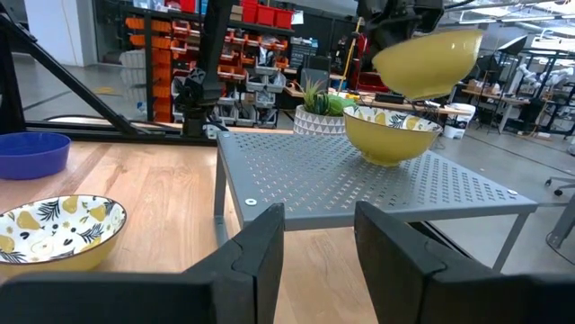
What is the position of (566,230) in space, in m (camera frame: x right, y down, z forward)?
(2.068, 0.502, 2.135)

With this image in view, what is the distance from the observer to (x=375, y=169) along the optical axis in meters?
0.333

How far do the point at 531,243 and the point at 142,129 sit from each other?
2.629m

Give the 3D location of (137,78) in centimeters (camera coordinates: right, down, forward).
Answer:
(-133.5, -74.3, 253.8)

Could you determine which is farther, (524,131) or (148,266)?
(524,131)

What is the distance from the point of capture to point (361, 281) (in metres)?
0.356

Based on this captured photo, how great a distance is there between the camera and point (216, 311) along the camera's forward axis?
3.8cm

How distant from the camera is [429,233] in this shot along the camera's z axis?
46.4cm

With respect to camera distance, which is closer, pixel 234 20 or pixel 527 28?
pixel 234 20

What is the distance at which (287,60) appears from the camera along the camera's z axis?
92.93 inches

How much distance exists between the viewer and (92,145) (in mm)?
626

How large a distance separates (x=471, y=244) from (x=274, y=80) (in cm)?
187.6

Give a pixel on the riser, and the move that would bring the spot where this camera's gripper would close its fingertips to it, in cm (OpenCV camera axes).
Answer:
[310, 180], offset (1.1, -0.2, 17.4)

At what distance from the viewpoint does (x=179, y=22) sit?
2293 mm

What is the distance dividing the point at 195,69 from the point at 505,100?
5.698m

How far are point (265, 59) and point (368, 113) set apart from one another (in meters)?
1.966

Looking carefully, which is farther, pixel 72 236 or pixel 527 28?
pixel 527 28

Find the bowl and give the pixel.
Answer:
(427, 58)

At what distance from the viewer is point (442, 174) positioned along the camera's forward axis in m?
0.349
